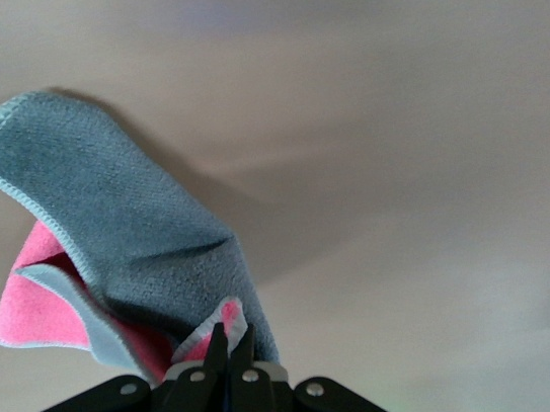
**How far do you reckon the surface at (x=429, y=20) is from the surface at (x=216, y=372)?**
7.4 inches.

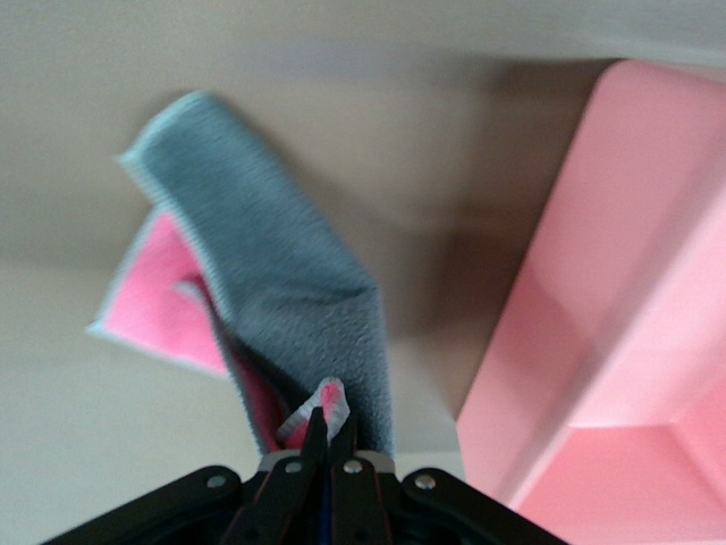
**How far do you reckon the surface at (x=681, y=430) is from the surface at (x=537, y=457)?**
10.5 inches.

